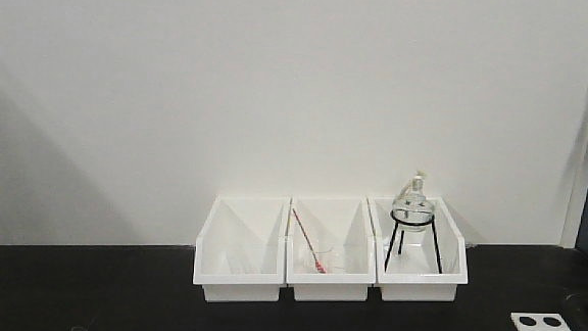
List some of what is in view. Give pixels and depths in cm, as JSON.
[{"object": "small glass beaker in bin", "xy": [323, 257], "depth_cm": 99.8}, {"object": "glass alcohol lamp", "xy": [411, 207], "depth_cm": 93.0}]
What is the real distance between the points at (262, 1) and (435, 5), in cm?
30.8
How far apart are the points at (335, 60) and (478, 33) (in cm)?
26.6
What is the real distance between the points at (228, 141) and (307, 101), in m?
0.177
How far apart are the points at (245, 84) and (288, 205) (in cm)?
25.0
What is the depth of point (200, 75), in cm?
94.4
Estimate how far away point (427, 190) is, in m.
1.039
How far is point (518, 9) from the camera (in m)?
0.905
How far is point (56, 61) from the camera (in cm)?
93.4
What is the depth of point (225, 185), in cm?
103.2
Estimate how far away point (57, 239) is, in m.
1.085
